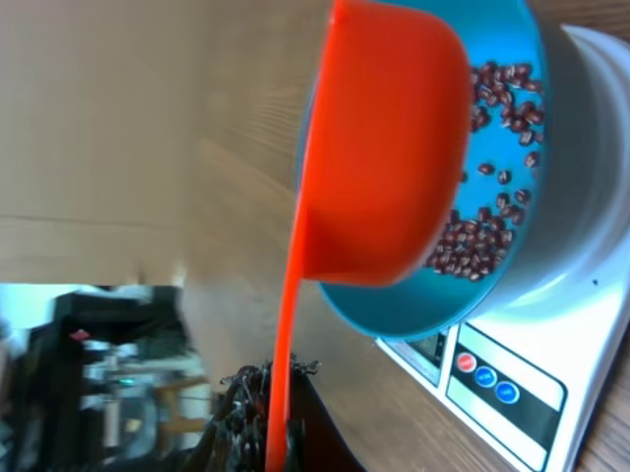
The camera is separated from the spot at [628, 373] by 20.3 cm.
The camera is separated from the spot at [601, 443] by 21.1 cm.
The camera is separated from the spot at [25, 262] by 86.9 cm.
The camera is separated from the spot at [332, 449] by 6.1 cm.
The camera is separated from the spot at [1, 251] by 83.6 cm.
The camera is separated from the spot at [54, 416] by 26.0 cm.
